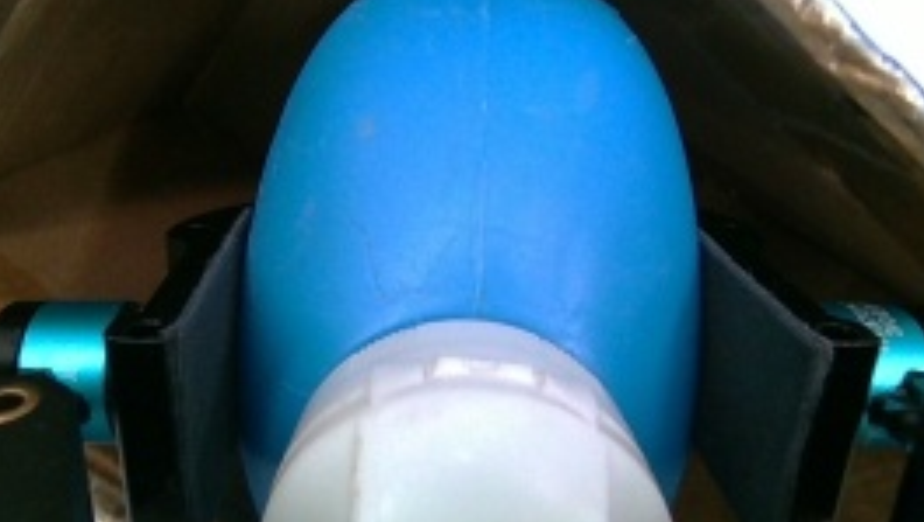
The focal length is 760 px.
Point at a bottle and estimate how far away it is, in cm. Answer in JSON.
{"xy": [467, 313], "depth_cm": 7.9}
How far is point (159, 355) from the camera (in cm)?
7.2
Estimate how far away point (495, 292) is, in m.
0.079
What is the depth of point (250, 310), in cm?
9.1
